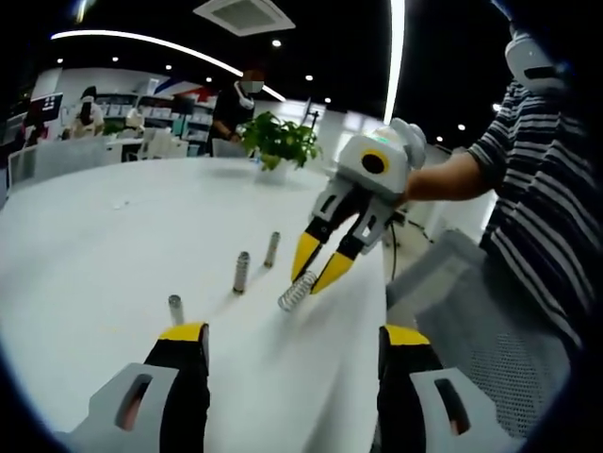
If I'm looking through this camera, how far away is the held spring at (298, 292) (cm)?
17.0 cm
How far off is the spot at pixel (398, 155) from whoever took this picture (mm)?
156 mm
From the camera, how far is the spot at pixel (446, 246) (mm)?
279 mm
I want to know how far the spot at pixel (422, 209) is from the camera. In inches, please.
163.5 in
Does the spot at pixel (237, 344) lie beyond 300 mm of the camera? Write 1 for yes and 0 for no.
0
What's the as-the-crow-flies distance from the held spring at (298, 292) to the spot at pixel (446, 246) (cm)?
28.0 cm
